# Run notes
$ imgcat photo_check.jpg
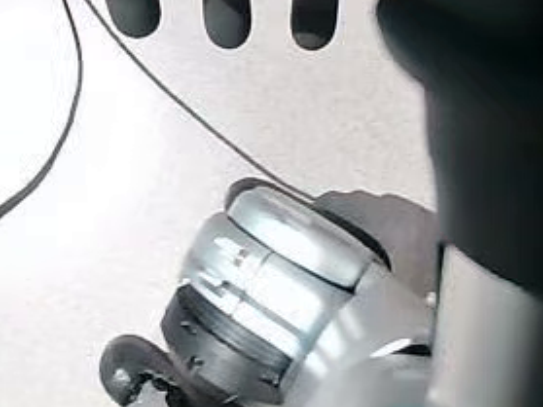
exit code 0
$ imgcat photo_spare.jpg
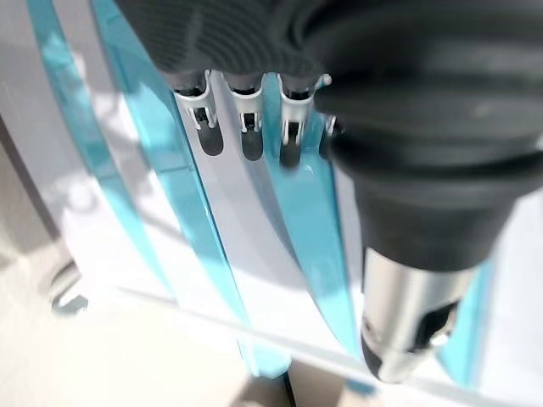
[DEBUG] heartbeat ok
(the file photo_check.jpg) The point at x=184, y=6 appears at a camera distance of 66.9 cm.
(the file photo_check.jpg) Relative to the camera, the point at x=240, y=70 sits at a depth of 67.1 cm.
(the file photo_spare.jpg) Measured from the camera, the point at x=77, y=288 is 49.9 cm away.
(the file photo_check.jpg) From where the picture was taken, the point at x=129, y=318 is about 65.1 cm away.
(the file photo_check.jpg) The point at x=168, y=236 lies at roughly 65.3 cm from the camera.
